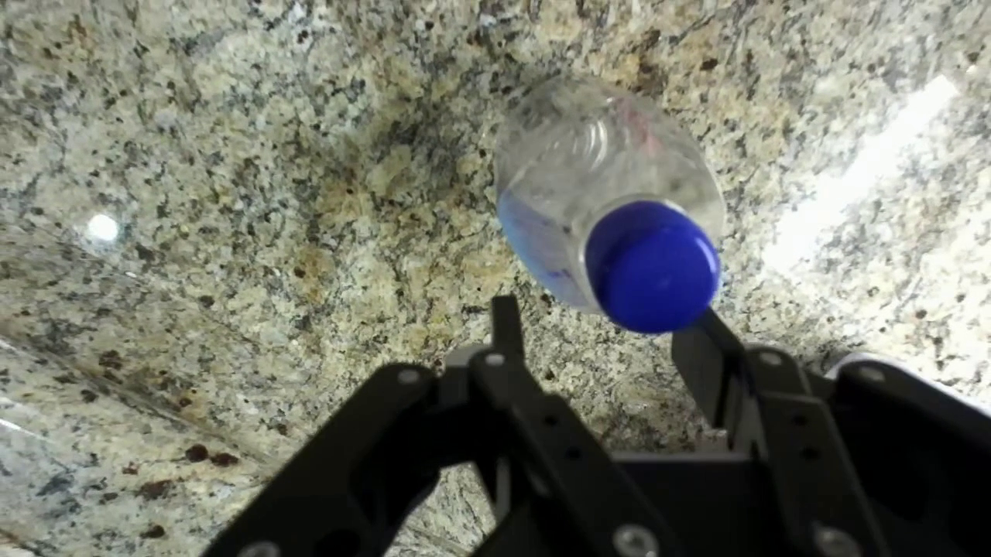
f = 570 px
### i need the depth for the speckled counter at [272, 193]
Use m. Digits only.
0.305

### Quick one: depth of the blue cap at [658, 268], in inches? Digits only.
5.2

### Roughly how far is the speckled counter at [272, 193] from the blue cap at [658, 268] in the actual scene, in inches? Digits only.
9.4

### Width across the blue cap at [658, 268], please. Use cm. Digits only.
2.9

